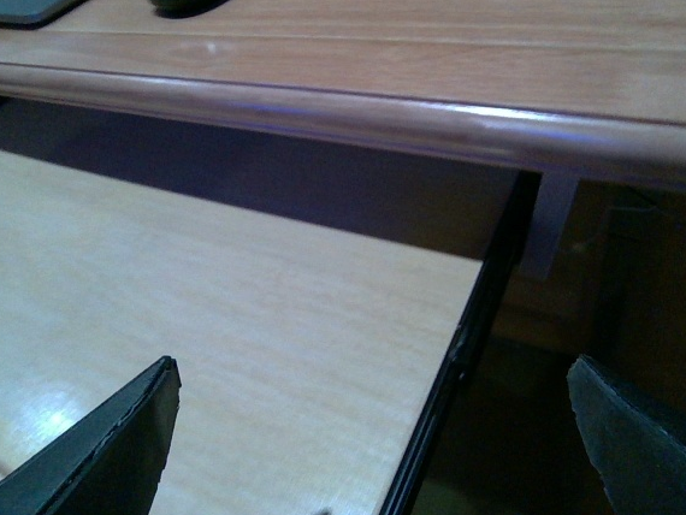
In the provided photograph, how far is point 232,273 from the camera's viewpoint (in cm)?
25.7

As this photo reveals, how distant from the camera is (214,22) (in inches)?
11.89

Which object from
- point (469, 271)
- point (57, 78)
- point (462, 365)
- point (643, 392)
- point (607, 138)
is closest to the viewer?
point (643, 392)

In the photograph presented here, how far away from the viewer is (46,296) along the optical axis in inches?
10.49

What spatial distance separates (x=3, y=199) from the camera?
1.123ft

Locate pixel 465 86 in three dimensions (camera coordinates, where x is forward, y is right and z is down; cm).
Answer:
(20.3, 5.1, -7.2)

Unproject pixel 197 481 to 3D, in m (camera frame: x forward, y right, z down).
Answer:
(0.183, -0.057, 0.088)

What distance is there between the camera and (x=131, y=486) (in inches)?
3.16

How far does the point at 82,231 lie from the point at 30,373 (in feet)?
0.34

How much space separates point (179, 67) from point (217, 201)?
8.0 cm

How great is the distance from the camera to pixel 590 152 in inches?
6.54

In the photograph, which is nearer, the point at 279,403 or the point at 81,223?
the point at 279,403

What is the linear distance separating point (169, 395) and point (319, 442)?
0.10 m

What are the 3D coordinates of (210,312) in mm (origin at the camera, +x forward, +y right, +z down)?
(241, -68, 28)

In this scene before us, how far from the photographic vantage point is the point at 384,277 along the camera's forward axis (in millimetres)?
238

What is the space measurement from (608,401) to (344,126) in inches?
5.89

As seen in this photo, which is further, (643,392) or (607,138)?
(607,138)

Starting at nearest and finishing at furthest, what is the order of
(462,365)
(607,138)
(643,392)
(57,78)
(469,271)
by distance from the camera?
(643,392)
(607,138)
(462,365)
(469,271)
(57,78)

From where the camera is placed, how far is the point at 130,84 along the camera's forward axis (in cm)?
26.0

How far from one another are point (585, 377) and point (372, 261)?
0.15m

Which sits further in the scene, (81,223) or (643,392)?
(81,223)

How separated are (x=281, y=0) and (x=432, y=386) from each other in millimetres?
258

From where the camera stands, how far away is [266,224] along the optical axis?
11.03 inches
